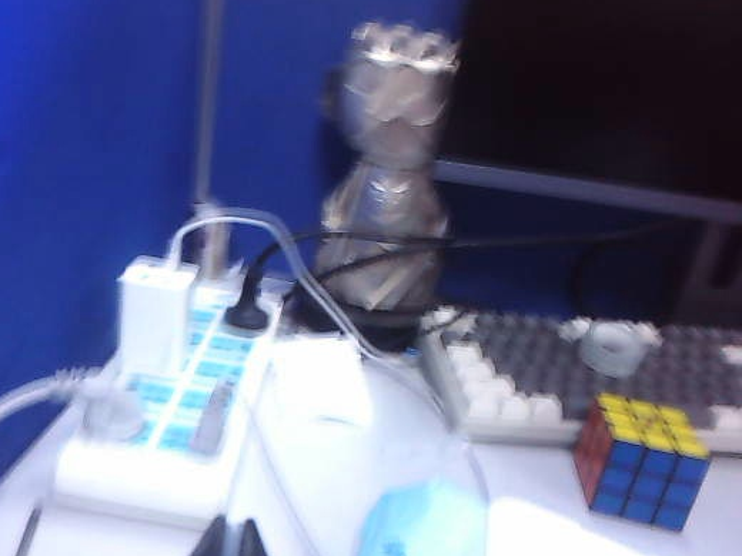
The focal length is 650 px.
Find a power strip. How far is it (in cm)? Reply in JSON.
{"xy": [179, 397], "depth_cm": 42.2}
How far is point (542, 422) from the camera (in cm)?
47.0
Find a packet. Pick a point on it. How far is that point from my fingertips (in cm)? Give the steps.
Where the fingertips would meet: pixel (234, 527), depth ≈ 9.5 cm
Packet: pixel (421, 552), depth ≈ 29.9 cm
Ahead = object depth - fingertip depth = 29.9 - 9.5 = 20.4 cm
Right of the fingertips ≈ 6.6 cm
Down from the fingertips ≈ 9.3 cm
Total distance = √(ahead² + right² + down²) = √(20.4² + 6.6² + 9.3²) = 23.4 cm
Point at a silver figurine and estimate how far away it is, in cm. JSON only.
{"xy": [393, 181], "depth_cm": 57.2}
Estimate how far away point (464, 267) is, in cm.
68.9
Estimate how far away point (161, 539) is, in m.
0.352
